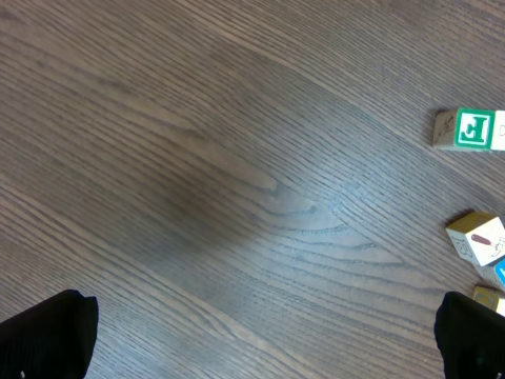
* **the T-lettered cube @ (478,233) left/right of gripper:** Right
* **the letter cube @ (470,130) left-right relation to gripper:** Right
* **the letter cube @ (470,130) camera range:** 26.3 centimetres
